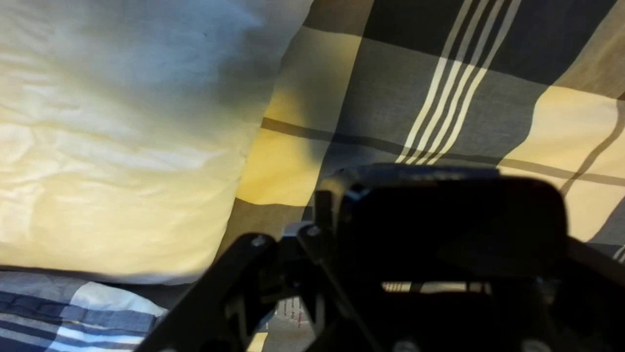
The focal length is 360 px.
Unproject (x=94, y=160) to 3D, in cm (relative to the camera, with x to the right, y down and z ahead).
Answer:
(-13.5, -1.0, 22.0)

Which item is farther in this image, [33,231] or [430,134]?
[430,134]

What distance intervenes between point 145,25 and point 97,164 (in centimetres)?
9.5

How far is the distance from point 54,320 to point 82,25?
8.84 inches

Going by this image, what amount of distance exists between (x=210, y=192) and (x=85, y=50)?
121mm

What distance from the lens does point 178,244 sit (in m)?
0.289

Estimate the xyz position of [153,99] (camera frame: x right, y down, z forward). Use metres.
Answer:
(-0.091, -0.044, 0.203)

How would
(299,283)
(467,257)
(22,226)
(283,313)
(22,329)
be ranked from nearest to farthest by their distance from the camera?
1. (467,257)
2. (299,283)
3. (22,226)
4. (22,329)
5. (283,313)

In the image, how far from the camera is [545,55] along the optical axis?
269 mm

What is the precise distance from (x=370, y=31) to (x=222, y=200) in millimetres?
168

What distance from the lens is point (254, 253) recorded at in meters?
0.111

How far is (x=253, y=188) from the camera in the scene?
312 mm

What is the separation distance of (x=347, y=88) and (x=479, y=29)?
102mm

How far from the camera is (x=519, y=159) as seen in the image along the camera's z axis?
318 millimetres

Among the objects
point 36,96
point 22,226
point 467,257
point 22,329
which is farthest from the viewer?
point 22,329

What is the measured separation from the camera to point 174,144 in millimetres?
228

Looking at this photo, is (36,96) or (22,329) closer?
(36,96)

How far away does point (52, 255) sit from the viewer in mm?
267

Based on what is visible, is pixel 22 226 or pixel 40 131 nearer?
pixel 40 131

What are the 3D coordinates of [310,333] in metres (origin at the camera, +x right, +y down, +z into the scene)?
(-0.005, 0.188, 0.431)

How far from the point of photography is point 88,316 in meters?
0.277

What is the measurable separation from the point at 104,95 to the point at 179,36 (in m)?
0.055

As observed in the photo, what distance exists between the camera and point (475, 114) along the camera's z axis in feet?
0.948
